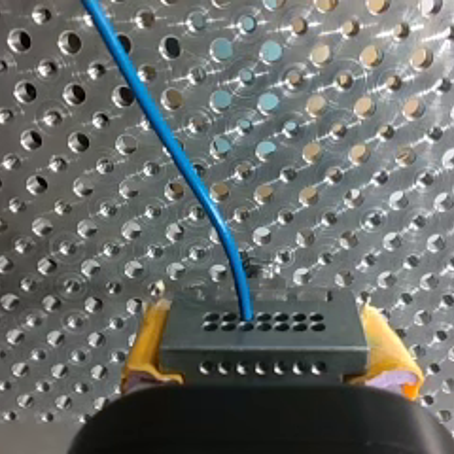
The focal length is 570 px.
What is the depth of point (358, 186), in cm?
25.5
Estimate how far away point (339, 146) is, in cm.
24.7
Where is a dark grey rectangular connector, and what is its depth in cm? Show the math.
Pixel: (301, 345)
Edge pixels: (163, 339), (363, 336)
Size in pixels = √((363 - 163)² + (339 - 336)²) = 200 px
True size ≈ 3.9 cm
Depth = focal length · true size / size in pixels = 570 · 3.9 / 200 = 11.1 cm
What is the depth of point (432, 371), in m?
0.298
